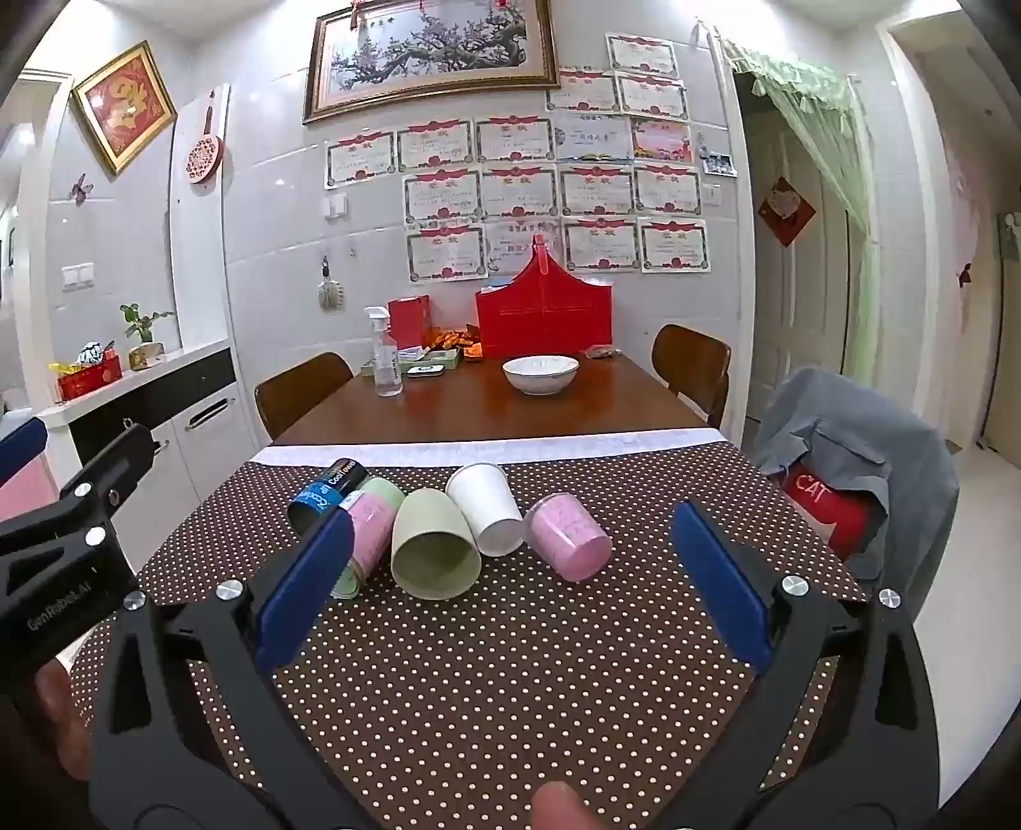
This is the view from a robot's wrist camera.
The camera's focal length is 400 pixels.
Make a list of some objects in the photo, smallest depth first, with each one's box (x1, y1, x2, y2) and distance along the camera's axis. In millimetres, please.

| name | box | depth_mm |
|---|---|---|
| pink cup | [524, 494, 612, 582] | 336 |
| green cup | [391, 488, 482, 601] | 354 |
| pink cup | [331, 490, 398, 600] | 361 |
| white paper cup | [445, 463, 523, 557] | 392 |
| black and blue can | [287, 458, 368, 536] | 400 |
| white bowl | [503, 356, 579, 396] | 807 |
| brown wooden chair | [255, 352, 353, 440] | 880 |
| clear spray bottle | [366, 306, 403, 397] | 917 |
| brown wooden chair | [652, 324, 731, 428] | 990 |
| red box | [476, 235, 613, 359] | 1150 |
| red box | [388, 295, 432, 349] | 1229 |

